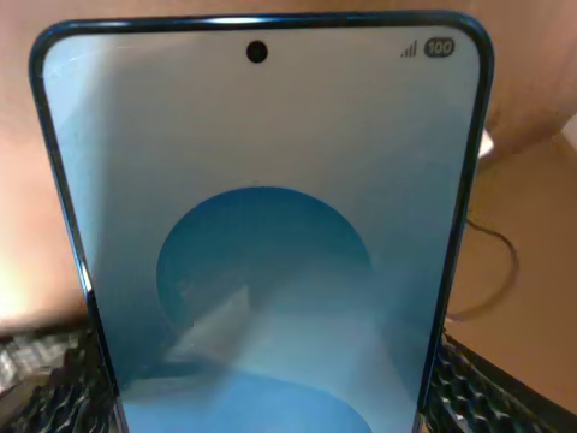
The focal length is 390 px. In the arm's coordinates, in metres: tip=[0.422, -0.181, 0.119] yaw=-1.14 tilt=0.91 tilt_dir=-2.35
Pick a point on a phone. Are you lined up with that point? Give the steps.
Phone: at (263, 137)
Going straight down, the gripper lands at: (267, 355)
Gap right in the image ≈ 0.015 m
Gap up in the image ≈ 0.038 m
Image right, in the arm's axes = (cos(yaw), sin(yaw)) = (cos(-1.14), sin(-1.14)) = (0.418, -0.909)
Image up, in the arm's axes = (-sin(yaw), cos(yaw)) = (0.909, 0.418)
Move = gap right × image right + gap up × image up = 0.015 × (0.418, -0.909) + 0.038 × (0.909, 0.418) = (0.041, 0.002) m
Target = tip + move = (0.422, -0.181) + (0.041, 0.002) = (0.463, -0.179) m
Distance to move = √(0.041² + 0.002²) = 0.041 m
Lined up (within 0.02 m)? 0.041 ≥ 0.02, so no
